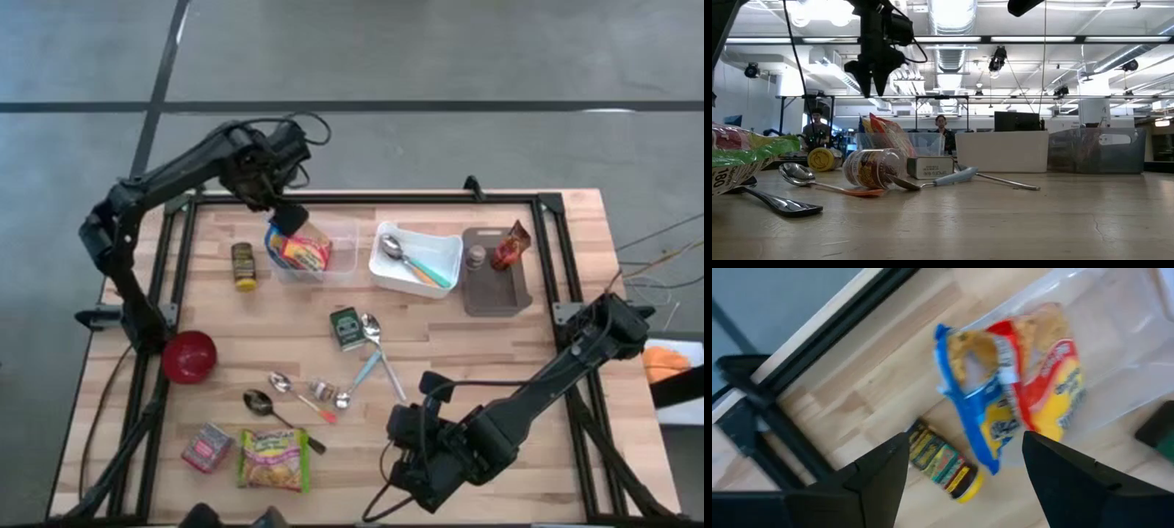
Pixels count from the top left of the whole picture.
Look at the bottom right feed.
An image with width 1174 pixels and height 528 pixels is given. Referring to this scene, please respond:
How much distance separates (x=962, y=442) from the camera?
300 millimetres

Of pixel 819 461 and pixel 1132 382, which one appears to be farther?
pixel 819 461

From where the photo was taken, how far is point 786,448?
0.993 feet

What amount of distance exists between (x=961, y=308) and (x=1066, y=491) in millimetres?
234

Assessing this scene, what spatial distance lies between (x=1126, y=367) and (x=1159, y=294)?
3.07 inches

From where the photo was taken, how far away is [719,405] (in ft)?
0.96

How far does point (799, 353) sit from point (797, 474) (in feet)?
0.57

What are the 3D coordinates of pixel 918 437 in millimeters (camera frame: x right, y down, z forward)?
(-30, 41, 260)

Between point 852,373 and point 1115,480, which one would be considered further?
point 852,373

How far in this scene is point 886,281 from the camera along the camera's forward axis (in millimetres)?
254

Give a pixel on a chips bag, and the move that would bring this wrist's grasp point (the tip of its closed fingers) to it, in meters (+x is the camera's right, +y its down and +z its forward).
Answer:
(1022,402), offset (0.047, -0.018, 0.062)

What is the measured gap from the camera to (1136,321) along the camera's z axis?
252 mm

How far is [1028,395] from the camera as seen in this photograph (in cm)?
17.3

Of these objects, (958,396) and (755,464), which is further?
(755,464)

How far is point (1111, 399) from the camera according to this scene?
0.892ft

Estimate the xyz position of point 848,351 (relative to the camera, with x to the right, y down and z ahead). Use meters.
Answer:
(-0.120, -0.059, 0.288)

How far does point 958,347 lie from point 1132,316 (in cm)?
21.4

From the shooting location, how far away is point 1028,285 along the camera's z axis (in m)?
0.25
